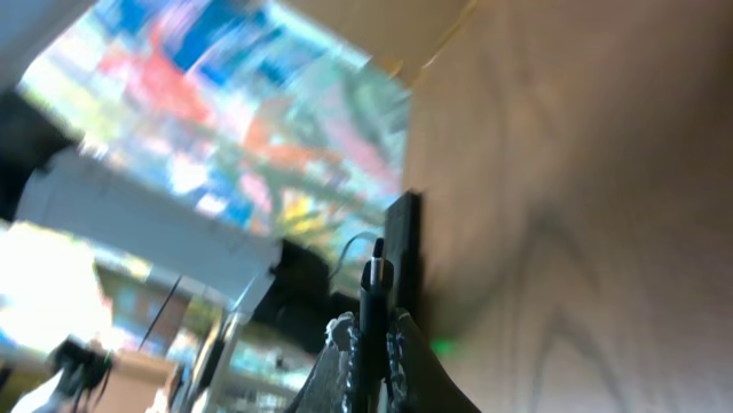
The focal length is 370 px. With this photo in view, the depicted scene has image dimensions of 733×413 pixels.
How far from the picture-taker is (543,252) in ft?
0.960

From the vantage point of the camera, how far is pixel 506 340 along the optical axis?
288 millimetres

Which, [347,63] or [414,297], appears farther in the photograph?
[347,63]

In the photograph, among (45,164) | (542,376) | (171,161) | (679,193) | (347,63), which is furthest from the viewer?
(171,161)

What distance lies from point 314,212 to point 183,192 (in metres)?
0.467

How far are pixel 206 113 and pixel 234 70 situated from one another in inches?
7.01

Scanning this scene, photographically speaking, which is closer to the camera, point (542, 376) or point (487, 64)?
point (542, 376)

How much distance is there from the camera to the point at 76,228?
27.5cm

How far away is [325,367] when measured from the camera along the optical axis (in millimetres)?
67

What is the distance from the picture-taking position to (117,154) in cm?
118.6

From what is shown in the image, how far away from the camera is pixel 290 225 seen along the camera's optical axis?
52.95 inches

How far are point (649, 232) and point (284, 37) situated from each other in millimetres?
758

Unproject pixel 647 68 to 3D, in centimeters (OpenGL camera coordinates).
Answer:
(21.7, 10.4, -28.0)

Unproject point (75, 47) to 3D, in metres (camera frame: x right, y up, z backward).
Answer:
(-0.702, 0.382, -0.896)

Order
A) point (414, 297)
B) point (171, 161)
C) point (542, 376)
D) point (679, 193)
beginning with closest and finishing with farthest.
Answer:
1. point (679, 193)
2. point (542, 376)
3. point (414, 297)
4. point (171, 161)

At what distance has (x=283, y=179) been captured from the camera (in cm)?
115.5

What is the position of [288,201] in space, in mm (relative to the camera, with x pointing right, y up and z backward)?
(-250, 11, -1237)

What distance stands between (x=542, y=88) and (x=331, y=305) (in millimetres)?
310

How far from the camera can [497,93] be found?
463 mm

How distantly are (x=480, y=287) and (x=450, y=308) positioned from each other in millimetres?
43

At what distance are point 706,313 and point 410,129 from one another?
21.41 inches

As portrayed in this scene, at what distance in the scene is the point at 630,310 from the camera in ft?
0.713

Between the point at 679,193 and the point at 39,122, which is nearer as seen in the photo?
the point at 679,193
